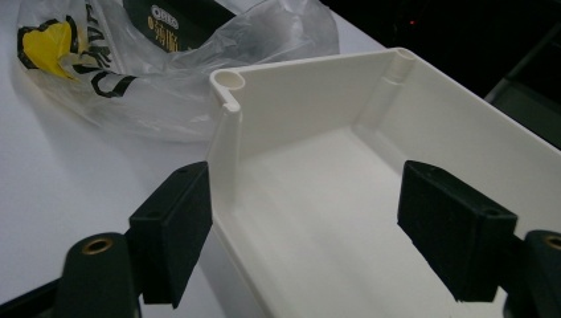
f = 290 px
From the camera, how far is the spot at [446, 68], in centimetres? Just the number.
176.1
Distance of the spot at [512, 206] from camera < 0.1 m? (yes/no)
no
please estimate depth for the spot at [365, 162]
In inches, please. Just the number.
10.3
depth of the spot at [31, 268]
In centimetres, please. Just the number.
14.4
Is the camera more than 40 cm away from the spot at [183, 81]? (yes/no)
no
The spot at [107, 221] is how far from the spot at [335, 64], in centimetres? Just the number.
18.2
